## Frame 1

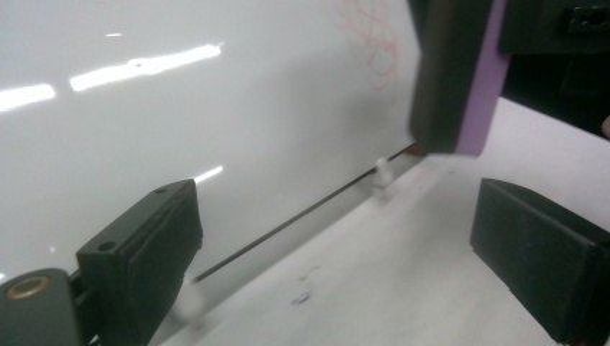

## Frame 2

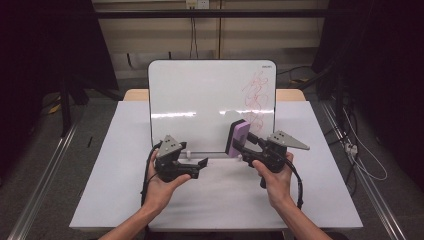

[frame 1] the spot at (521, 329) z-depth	7.7 inches
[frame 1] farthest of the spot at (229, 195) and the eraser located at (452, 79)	the spot at (229, 195)
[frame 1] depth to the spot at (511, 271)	3.2 inches
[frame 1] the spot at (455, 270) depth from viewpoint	8.7 inches
